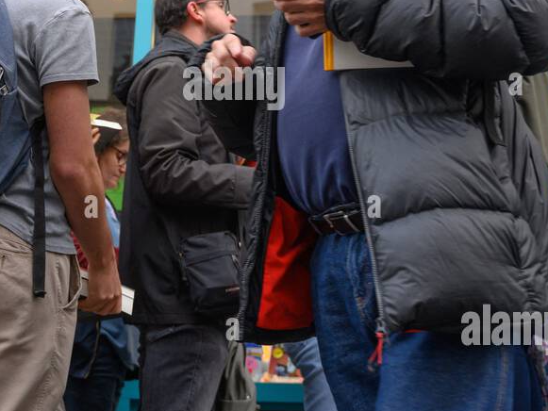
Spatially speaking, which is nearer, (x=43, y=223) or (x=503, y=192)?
(x=503, y=192)

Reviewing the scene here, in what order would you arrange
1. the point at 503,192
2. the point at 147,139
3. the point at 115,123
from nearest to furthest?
the point at 503,192 < the point at 147,139 < the point at 115,123

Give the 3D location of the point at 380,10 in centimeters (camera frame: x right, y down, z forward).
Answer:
(23, -42, 187)

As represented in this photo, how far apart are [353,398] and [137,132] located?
1710mm

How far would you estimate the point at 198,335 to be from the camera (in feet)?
10.7

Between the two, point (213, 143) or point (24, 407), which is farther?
point (213, 143)

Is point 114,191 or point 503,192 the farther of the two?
point 114,191

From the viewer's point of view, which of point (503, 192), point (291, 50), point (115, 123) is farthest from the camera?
point (115, 123)

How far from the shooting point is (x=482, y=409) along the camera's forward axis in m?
1.83

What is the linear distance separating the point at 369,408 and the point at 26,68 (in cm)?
132

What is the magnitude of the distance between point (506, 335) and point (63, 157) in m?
1.27

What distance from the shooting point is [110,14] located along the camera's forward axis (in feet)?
16.8

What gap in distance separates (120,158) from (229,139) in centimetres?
199

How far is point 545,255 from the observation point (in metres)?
1.99

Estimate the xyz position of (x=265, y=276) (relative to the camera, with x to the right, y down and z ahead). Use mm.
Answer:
(-23, 182, 2292)

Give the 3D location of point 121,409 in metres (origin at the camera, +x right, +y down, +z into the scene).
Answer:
(-0.76, 1.00, 4.40)

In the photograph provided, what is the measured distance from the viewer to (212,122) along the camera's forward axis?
2584 millimetres

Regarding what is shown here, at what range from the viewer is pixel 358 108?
197 cm

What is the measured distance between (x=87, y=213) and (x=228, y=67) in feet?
1.95

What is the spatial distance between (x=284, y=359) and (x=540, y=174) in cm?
269

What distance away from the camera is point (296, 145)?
7.07 feet

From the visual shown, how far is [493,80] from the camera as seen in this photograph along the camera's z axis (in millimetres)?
2003

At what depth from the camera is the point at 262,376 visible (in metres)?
4.56
